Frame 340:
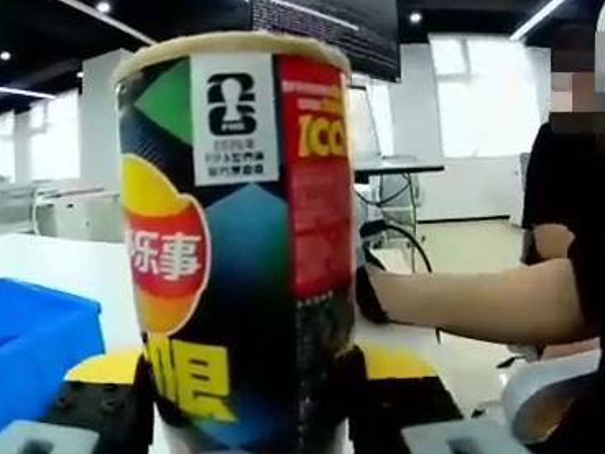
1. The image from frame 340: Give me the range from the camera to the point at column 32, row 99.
4.16 m
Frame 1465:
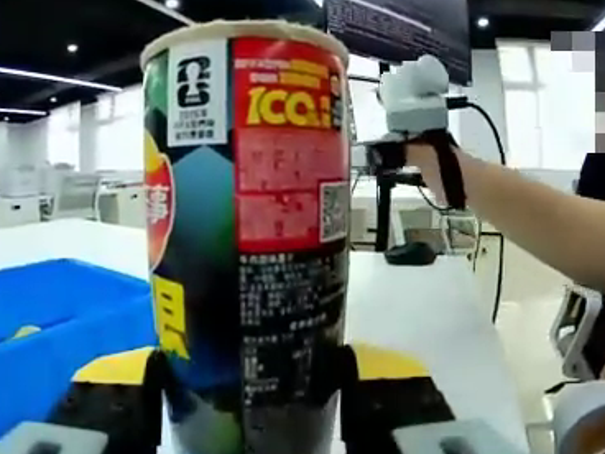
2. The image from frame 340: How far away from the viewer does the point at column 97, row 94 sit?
3.72 m
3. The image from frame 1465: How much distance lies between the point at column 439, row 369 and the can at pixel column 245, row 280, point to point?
0.26 m
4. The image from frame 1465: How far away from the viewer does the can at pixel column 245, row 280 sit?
0.08 m
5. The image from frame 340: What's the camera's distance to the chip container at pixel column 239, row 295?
0.07 m
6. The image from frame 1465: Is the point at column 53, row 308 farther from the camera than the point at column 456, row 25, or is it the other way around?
the point at column 456, row 25
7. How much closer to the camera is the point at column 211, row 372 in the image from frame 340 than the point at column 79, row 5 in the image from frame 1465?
2.54 m
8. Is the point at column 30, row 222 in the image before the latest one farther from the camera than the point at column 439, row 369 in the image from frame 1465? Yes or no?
yes
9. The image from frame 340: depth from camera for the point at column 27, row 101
4.15 m
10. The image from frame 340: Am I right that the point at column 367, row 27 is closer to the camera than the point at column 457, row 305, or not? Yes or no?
no
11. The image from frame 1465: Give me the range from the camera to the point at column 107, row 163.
5.17 m
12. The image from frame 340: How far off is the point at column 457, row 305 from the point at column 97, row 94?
4.76 m
